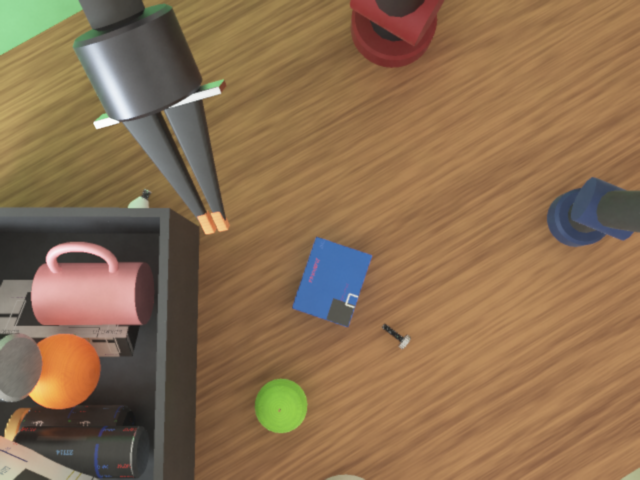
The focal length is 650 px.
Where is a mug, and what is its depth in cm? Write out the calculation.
Position in the image: (92, 290)
Edge pixels: (93, 244), (93, 324)
Span in pixels = 324 - 244 = 80 px
Physical span ~ 9.0 cm
Distance from the camera = focal length * physical span / span in pixels = 650 * 9.0 / 80 = 73.1 cm
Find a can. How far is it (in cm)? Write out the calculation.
Position in the image: (91, 448)
Edge pixels: (81, 426), (81, 472)
Span in pixels = 472 - 426 = 46 px
Physical span ~ 4.6 cm
Distance from the camera = focal length * physical span / span in pixels = 650 * 4.6 / 46 = 65.0 cm
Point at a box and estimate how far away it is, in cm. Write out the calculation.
Position in the image: (332, 281)
Edge pixels: (320, 317), (343, 246)
Span in pixels = sqrt((343 - 320)**2 + (317 - 246)**2) = 75 px
Physical span ~ 9.1 cm
Distance from the camera = focal length * physical span / span in pixels = 650 * 9.1 / 75 = 78.9 cm
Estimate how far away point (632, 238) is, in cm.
83.1
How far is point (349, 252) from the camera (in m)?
0.799
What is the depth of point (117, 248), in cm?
82.4
